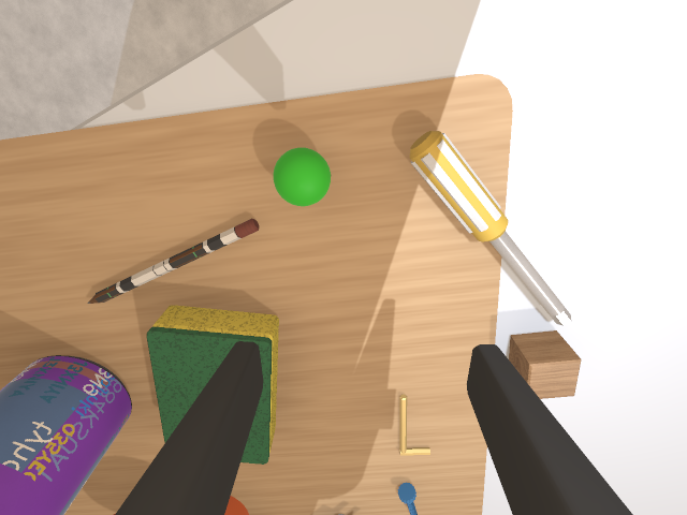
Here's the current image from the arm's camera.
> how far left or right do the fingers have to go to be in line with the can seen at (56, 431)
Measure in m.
0.167m to the left
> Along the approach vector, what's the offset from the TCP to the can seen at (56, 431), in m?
Around 0.056m
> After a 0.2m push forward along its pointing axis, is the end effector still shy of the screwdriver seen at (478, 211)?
No
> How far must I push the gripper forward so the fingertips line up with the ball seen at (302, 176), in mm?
Around 77mm
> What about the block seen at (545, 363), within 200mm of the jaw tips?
Yes
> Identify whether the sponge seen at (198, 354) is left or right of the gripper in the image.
Left
